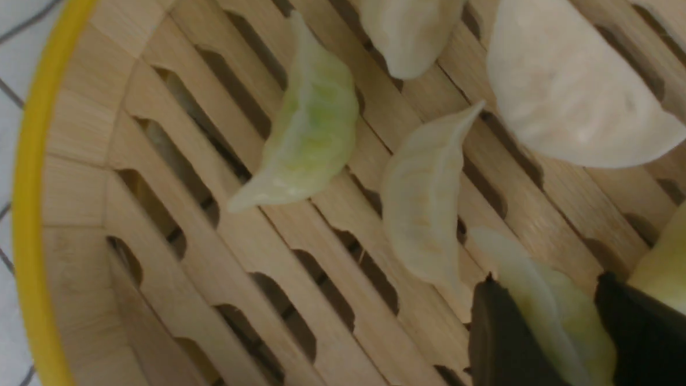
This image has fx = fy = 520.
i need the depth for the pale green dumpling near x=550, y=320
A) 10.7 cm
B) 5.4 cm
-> A
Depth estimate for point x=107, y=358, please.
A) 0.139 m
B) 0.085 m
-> A
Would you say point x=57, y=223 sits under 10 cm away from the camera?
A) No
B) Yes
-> A
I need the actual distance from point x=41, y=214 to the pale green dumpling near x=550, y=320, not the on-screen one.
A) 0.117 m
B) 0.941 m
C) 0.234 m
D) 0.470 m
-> A
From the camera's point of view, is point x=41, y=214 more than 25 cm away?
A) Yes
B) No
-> B
